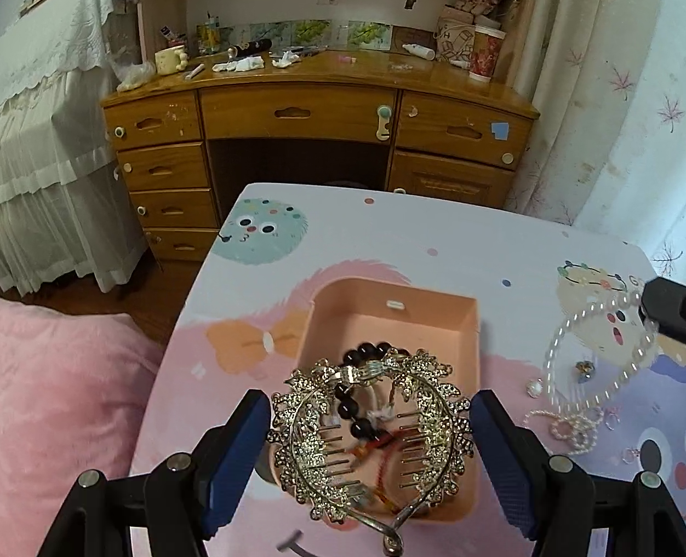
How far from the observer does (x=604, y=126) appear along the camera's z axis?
0.425 m

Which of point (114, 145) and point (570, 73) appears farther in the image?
point (114, 145)

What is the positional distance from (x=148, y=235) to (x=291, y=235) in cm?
94.8

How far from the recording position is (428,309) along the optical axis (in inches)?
11.06

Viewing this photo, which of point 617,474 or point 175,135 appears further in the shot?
point 175,135

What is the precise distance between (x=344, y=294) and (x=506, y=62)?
3.312 ft

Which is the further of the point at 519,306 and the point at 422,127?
the point at 422,127

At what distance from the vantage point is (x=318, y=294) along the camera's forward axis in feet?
0.841

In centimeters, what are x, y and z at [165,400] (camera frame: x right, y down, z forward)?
(-15.0, 9.7, 24.1)

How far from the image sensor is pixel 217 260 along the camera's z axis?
1.145 ft

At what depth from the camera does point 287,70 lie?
68.5cm

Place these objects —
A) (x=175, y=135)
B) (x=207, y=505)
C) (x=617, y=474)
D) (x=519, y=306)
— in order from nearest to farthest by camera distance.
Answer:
(x=207, y=505) → (x=617, y=474) → (x=519, y=306) → (x=175, y=135)

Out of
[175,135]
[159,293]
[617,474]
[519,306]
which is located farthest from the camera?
[159,293]

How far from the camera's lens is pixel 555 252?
15.21 inches

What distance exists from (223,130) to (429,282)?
2.357ft

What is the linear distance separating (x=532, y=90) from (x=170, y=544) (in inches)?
40.51

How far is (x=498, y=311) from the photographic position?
31.5 cm

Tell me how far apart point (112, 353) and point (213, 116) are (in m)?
0.624

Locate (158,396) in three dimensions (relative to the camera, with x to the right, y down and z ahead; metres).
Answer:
(-0.158, 0.096, 0.242)

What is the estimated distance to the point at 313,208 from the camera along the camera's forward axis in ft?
1.359

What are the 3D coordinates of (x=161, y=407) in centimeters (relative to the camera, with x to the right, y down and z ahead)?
(-15.2, 10.3, 23.5)

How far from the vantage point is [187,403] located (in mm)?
241

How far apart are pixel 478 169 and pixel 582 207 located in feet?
1.108
